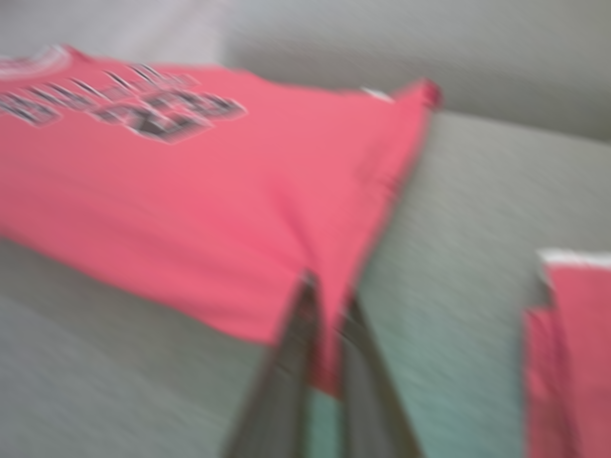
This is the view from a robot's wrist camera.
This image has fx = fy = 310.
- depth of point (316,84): 40.4 centimeters
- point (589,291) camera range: 12.8 centimeters
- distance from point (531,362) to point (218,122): 22.3 centimeters
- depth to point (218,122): 21.8 centimeters
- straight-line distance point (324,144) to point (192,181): 7.8 centimeters
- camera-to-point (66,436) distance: 13.2 centimeters
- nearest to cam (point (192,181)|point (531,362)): point (531,362)
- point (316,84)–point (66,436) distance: 40.3 centimeters
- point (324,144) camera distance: 18.9 centimeters
